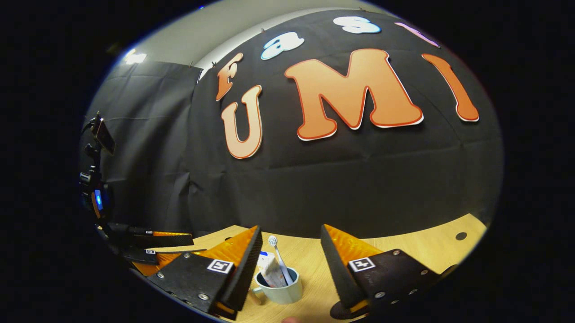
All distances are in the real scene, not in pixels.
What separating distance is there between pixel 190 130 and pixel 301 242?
91.5 centimetres

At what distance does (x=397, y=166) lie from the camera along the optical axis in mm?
283

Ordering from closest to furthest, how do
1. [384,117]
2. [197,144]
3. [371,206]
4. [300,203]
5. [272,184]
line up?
1. [384,117]
2. [371,206]
3. [300,203]
4. [272,184]
5. [197,144]

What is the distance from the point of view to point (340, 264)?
70 mm

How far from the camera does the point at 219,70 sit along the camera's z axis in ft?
2.186

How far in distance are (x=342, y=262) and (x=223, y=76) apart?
0.972m

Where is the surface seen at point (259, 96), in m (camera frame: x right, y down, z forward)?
(-0.112, -0.295, 0.478)

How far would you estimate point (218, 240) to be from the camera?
1.575 feet

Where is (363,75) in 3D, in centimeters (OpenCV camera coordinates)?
(19.6, -27.2, 27.1)

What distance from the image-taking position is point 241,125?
560mm

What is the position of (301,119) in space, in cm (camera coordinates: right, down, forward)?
(3.5, -15.4, 40.2)

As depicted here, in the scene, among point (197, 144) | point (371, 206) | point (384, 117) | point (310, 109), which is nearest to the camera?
point (384, 117)

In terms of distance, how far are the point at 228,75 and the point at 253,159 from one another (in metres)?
0.590

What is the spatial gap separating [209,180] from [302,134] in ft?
2.045

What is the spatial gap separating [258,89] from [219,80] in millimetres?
440

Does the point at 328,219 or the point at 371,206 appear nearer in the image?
the point at 371,206

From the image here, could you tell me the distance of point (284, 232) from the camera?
0.514m

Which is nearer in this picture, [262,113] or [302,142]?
[302,142]

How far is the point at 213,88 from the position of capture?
0.691 meters

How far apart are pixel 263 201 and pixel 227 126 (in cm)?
42.8

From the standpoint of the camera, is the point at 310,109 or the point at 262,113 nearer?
the point at 310,109

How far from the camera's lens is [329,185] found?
39.2cm

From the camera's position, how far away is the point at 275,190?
1.642ft
